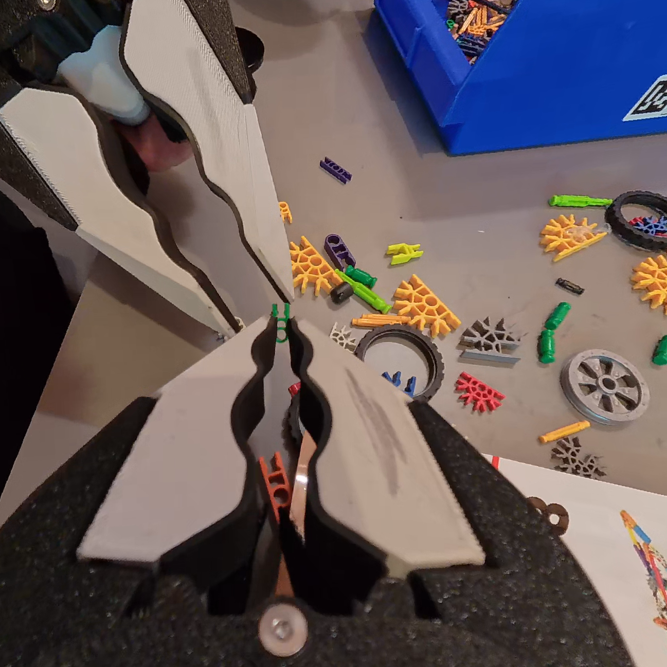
Input: How far is the point at [597, 137] from where the picture was taken? Use centimeters. Round it.
Output: 32cm.
Input: Tell me: the point at [472, 30] or the point at [577, 124], which is nearer the camera?
Output: The point at [577, 124].
Input: whether the point at [272, 381] is farther from the viewer than the point at [292, 587]
Output: Yes.
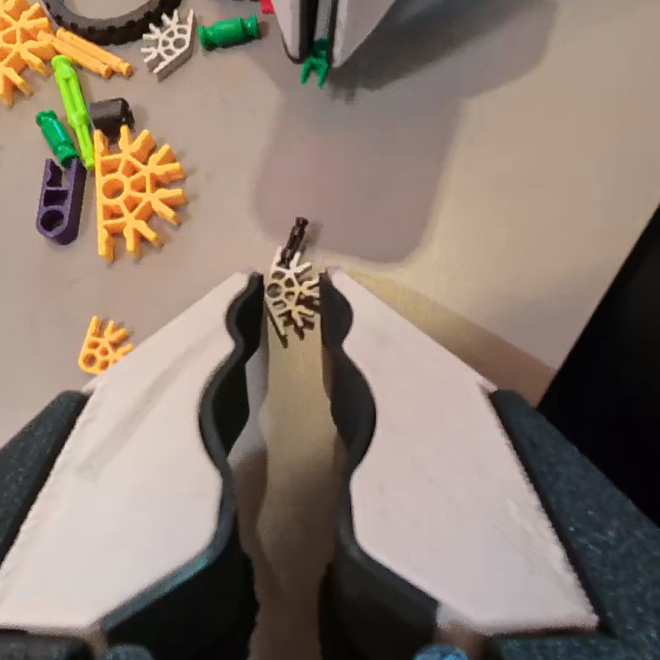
Input: How far is the point at [201, 87] from where the picture was taken? Use centimeters. Round it.
Output: 17cm.
Input: whether the point at [490, 232] is farther from the viewer than the point at [341, 590]
Output: Yes.
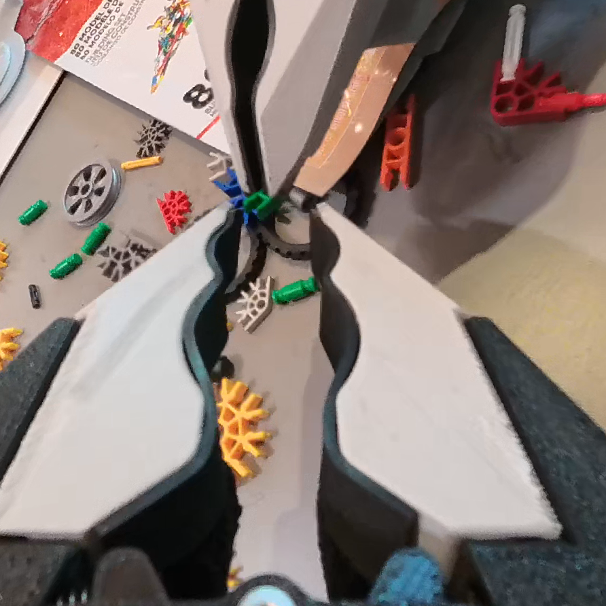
Input: How far is the point at [357, 197] from where the picture was taken? Use centimeters. Round it.
Output: 20cm.
Input: whether the point at [562, 371] is farther from the viewer than the point at [412, 436]
Output: Yes.
